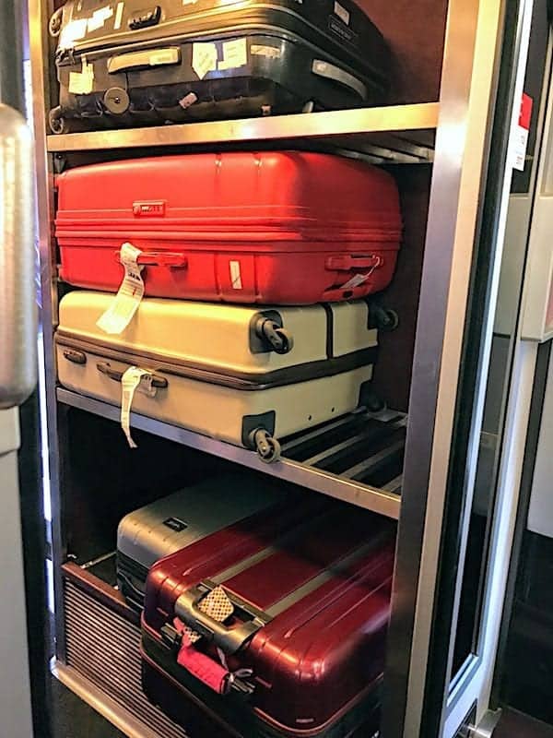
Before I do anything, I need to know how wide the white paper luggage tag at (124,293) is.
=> 0.05 m.
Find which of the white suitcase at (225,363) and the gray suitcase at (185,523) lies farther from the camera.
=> The gray suitcase.
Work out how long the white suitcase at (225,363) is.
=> 0.65 m.
